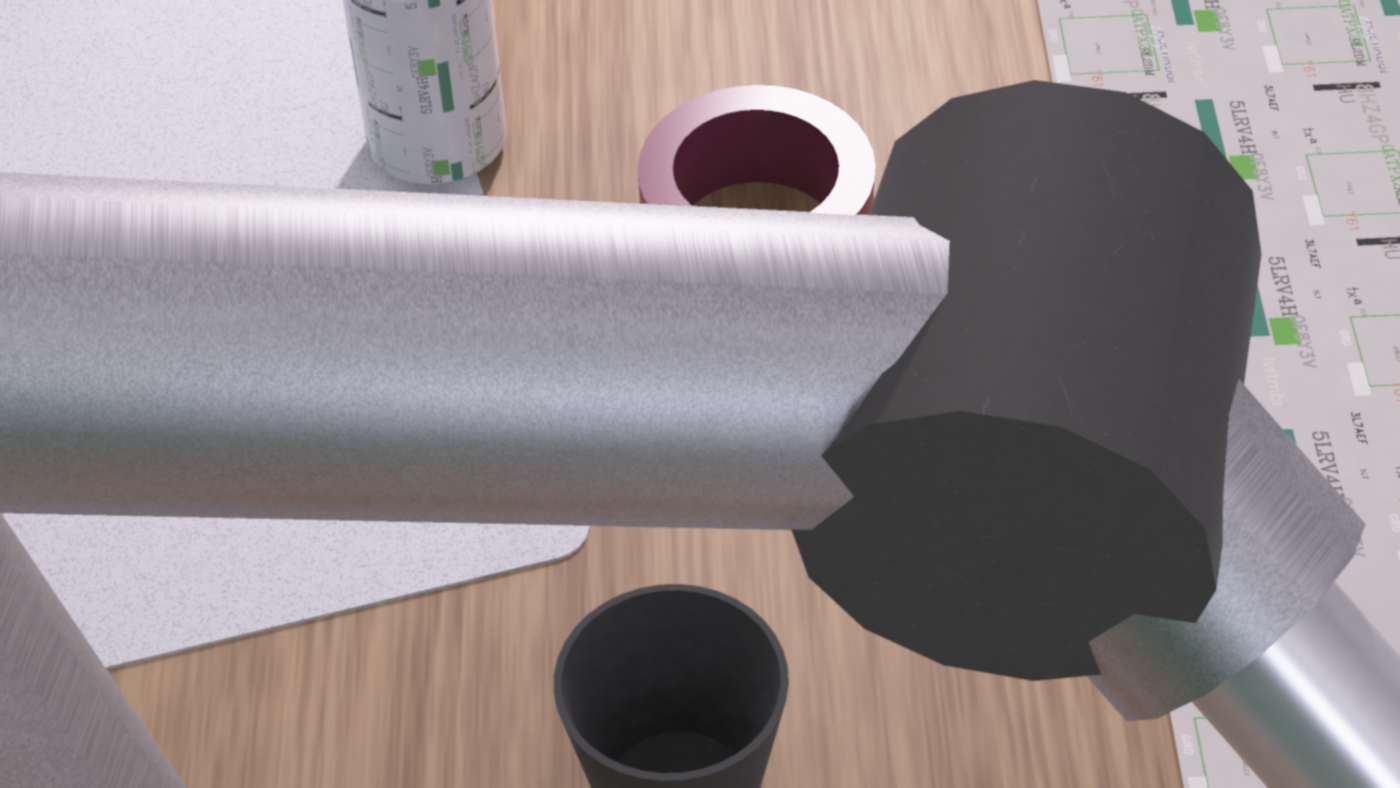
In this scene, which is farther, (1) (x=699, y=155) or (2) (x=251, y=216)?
(1) (x=699, y=155)

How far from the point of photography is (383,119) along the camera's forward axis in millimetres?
1201

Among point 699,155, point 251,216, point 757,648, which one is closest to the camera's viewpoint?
point 251,216

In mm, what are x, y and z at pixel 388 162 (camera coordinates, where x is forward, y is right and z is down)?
(1223, -148, -110)

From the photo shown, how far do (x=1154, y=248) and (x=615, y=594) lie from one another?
1.844ft

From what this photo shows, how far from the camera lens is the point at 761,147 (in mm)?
1213

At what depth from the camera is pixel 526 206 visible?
533mm

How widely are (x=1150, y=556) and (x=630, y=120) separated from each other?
76.3 centimetres

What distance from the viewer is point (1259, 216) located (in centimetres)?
224.0

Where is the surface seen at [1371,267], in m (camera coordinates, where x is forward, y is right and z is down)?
(2.197, 0.572, -0.108)

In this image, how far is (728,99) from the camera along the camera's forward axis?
119.9cm

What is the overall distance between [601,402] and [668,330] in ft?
0.07

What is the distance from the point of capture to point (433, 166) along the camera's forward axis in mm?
1216

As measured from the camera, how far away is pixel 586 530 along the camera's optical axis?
109.6cm

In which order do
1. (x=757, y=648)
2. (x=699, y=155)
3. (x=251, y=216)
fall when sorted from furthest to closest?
(x=699, y=155) → (x=757, y=648) → (x=251, y=216)

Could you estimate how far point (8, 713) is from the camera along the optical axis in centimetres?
56.4

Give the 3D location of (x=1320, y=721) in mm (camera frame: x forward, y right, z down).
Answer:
(555, 134, 71)

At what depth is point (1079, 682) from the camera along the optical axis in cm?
104.2

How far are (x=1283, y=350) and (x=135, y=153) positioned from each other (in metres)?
1.17

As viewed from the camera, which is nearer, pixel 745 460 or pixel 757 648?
pixel 745 460

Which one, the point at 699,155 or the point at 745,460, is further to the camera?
the point at 699,155

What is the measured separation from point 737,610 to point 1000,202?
44.6 centimetres
